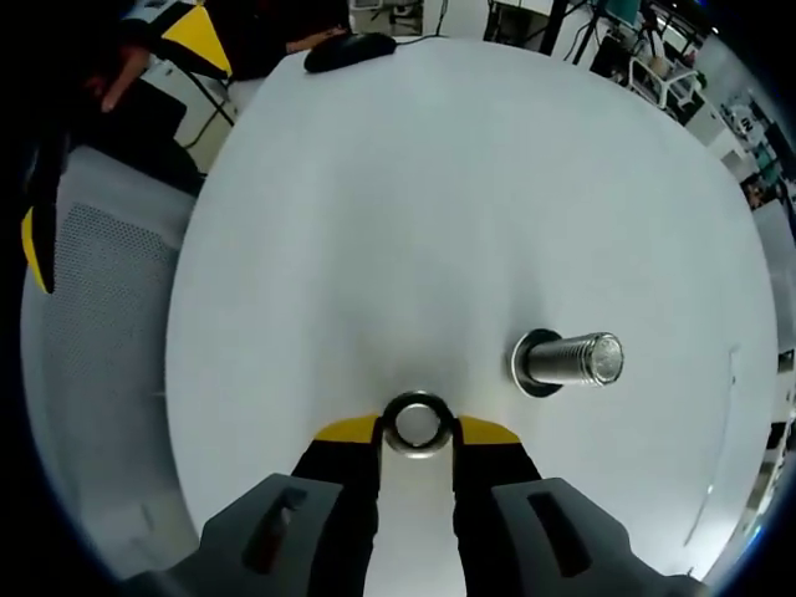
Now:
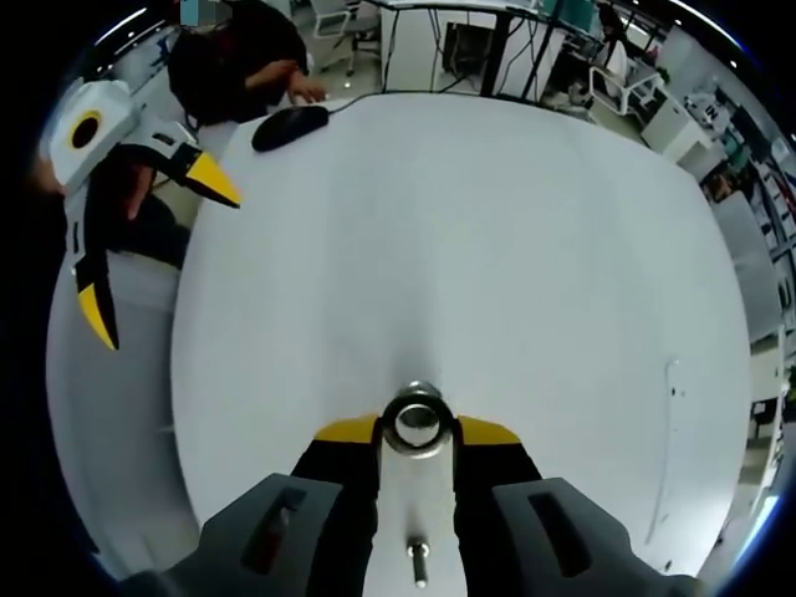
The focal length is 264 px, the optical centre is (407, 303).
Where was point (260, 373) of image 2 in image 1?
[296, 317]
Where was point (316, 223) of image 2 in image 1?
[389, 133]
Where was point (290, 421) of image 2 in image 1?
[338, 391]
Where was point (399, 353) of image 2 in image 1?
[509, 296]
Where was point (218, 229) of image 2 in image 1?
[253, 144]
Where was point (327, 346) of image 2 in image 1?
[407, 279]
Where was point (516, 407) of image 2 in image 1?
[627, 377]
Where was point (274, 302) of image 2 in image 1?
[327, 219]
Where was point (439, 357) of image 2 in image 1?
[556, 306]
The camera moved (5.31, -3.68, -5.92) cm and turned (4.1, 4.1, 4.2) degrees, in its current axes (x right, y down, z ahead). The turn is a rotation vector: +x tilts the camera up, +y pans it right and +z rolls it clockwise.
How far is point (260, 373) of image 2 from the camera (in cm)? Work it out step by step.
In image 1: (296, 317)
Lens distortion: too large to triangulate
Depth ~ 19.4 cm
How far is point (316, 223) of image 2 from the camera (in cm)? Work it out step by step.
In image 1: (389, 133)
Lens distortion: too large to triangulate
Depth ~ 23.7 cm
